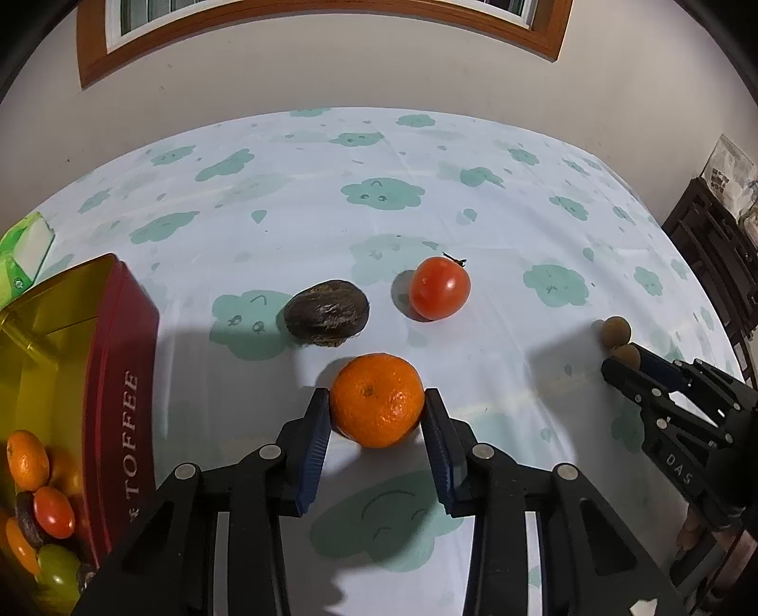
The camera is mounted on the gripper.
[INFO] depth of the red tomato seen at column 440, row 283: 144 mm
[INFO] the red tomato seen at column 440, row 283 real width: 34 mm
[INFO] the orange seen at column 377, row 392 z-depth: 105 mm
